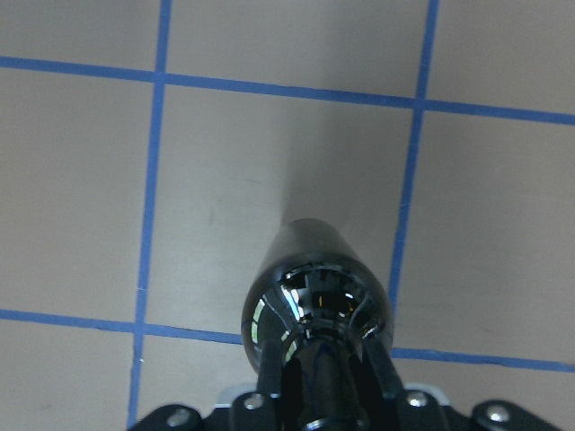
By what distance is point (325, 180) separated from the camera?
1.285 feet

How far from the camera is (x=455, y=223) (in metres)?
0.397

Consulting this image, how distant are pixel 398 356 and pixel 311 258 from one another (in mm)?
258

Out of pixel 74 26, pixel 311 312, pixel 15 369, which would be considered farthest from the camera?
pixel 15 369

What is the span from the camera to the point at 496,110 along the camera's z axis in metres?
0.387

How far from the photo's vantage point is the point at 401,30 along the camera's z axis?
378mm

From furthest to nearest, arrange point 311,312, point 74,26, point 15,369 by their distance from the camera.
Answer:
point 15,369 → point 74,26 → point 311,312

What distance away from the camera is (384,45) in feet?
1.245

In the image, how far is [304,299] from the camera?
18.7cm

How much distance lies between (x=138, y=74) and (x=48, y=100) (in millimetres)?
88

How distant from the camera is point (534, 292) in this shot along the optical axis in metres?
0.405

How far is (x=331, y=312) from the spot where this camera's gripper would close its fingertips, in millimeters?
28

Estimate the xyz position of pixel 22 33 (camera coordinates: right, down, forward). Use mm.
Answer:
(-244, -165, 376)

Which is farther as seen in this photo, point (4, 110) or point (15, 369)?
point (15, 369)

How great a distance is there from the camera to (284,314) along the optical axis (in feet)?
0.610

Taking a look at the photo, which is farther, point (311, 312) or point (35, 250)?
point (35, 250)

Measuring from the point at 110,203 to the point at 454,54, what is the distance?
0.348 m

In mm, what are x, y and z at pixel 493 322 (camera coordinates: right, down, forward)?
(199, 106, 408)

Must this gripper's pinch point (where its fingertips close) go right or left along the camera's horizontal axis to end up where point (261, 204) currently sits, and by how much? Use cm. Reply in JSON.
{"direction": "left", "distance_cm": 4.0}

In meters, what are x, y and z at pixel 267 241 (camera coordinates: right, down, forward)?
(-0.023, 0.025, 0.397)

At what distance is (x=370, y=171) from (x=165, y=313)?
240 mm

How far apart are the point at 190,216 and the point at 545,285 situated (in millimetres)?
350

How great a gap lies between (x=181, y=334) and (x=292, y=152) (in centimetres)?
20.7

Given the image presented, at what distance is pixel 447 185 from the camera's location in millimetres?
393

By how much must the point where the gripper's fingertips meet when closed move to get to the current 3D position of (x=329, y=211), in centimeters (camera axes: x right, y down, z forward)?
(2.4, -6.2, 23.4)

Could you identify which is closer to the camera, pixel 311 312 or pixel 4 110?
pixel 311 312

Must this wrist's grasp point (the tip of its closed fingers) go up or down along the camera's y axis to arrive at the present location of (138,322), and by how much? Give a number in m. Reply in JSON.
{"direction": "down", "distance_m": 0.047}
